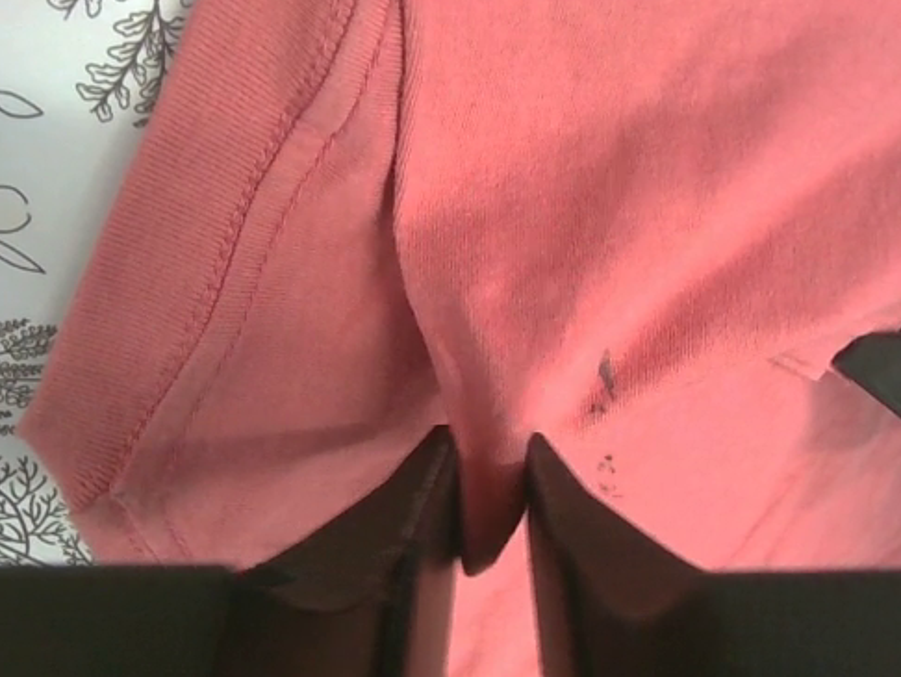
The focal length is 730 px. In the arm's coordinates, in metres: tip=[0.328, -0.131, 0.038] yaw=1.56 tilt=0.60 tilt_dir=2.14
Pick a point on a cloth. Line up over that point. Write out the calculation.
Cloth: pixel (579, 175)
Where the gripper would land: (486, 445)
Offset right in the image: about 0.032 m
Offset up in the image: about 0.046 m
Image right, in the arm's axes = (cos(yaw), sin(yaw)) = (cos(1.56), sin(1.56)) = (0.011, 1.000)
Image up, in the arm's axes = (-sin(yaw), cos(yaw)) = (-1.000, 0.011)
Move = offset right * image right + offset up * image up = 0.032 * (0.011, 1.000) + 0.046 * (-1.000, 0.011) = (-0.046, 0.033) m
Goal = tip + move = (0.328, -0.131) + (-0.046, 0.033) = (0.282, -0.098) m
Distance to move = sqrt((-0.046)^2 + 0.033^2) = 0.057 m
Already lined up (within 0.02 m)? 0.057 >= 0.02, so no
